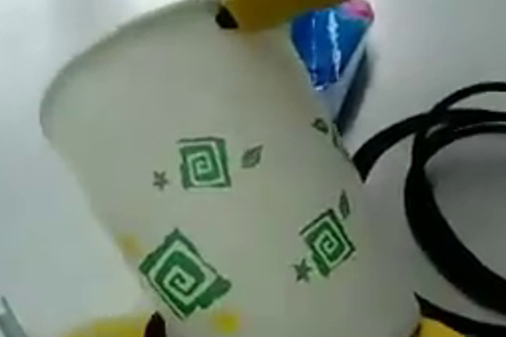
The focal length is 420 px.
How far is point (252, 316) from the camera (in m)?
0.078
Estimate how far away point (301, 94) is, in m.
0.090
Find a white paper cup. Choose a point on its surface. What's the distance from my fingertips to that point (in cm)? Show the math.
Where the fingertips would meet: at (262, 281), depth ~ 12.4 cm
White paper cup: at (196, 140), depth ~ 7.9 cm
Ahead = object depth - fingertip depth = 7.9 - 12.4 = -4.5 cm
Right of the fingertips ~ -1.2 cm
Down from the fingertips ~ -4.6 cm
Straight-line distance = sqrt(ahead**2 + right**2 + down**2) = sqrt((-4.5)**2 + (-1.2)**2 + (-4.6)**2) = 6.5 cm
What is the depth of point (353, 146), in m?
0.206
